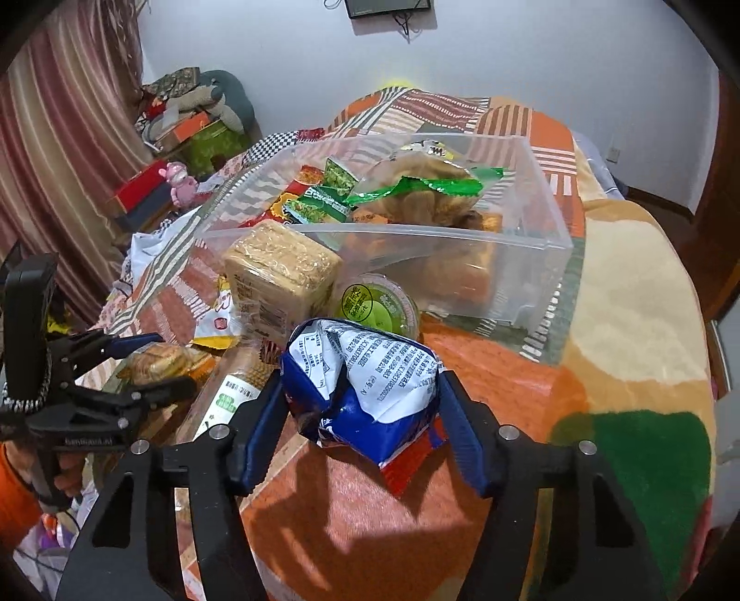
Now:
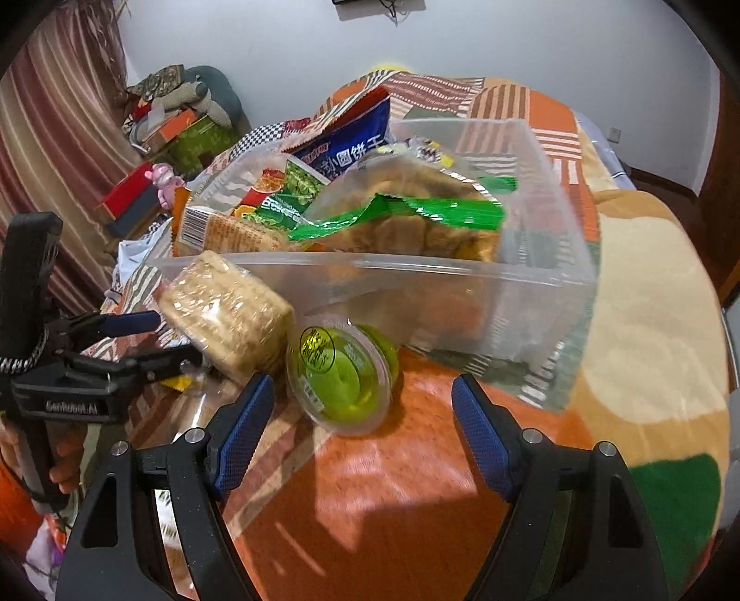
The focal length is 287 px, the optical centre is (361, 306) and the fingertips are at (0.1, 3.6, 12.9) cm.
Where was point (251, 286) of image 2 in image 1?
[308, 243]
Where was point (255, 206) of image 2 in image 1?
[297, 194]
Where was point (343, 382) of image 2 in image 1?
[379, 327]
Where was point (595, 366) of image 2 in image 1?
[583, 335]
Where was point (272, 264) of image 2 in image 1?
[321, 231]
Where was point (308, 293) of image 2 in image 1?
[350, 259]
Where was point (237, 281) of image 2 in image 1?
[296, 239]
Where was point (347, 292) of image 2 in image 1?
[379, 259]
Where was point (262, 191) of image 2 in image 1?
[303, 183]
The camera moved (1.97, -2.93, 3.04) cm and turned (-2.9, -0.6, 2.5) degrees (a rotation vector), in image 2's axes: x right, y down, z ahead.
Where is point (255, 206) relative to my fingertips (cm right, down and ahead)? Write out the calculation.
Same point in image 1: (297, 194)
Lens distortion: too large to triangulate
Depth ≈ 18.5 cm
Right of the camera ≈ -7.6 cm
Down from the camera ≈ -7.2 cm
Offset = (right, down, depth) − fingertips = (-7.6, -7.2, 18.5) − (0.1, 3.6, 12.9) = (-7.7, -10.8, 5.6) cm
Would the fingertips close on that exact spot? no
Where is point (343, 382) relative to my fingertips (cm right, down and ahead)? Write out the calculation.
Same point in image 1: (379, 327)
Lens distortion: small
Without the rotation = (379, 327) rotated by (2.9, 0.6, -2.5) degrees = (383, 312)
Shift in y = 312 − 382 = -70 px
Pixels from centre = 312 − 306 = 6 px
Depth = (focal length × move down − pixels from centre × move ahead) / shift = (287 × (-2.93) − 6 × 3.04) / (-70) = (-840.91 − 18.24) / (-70) = -859.15 / (-70) = 12.3 cm
Right of the camera = (x − centre x) × depth / focal length = (343 − 361) × 12.3 / 287 = -0.8 cm
Down from the camera = (y − centre y) × depth / focal length = (382 − 306) × 12.3 / 287 = 3.3 cm
Offset = (right, down, depth) − fingertips = (-0.8, 3.3, 12.3) − (0.1, 3.6, 12.9) = (-0.9, -0.3, -0.6) cm
Would the fingertips close on that exact spot? yes
